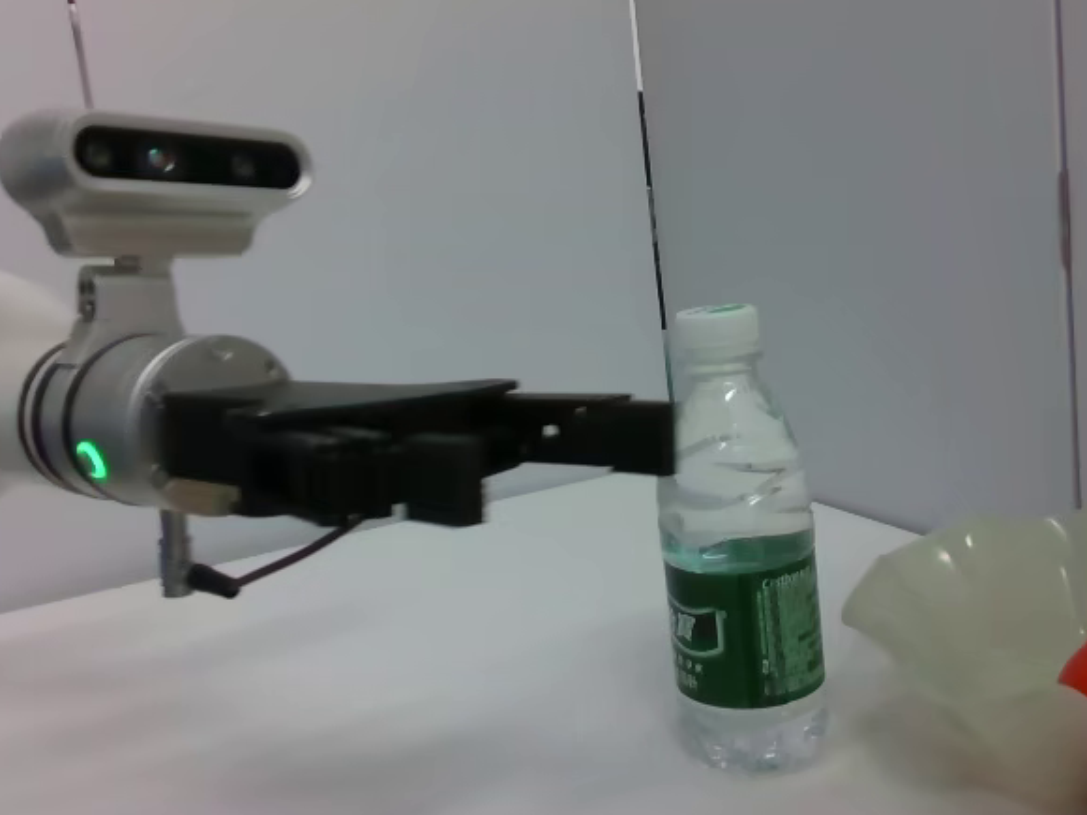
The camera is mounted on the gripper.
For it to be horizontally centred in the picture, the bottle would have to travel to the left.
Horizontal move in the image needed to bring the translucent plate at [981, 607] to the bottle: left.
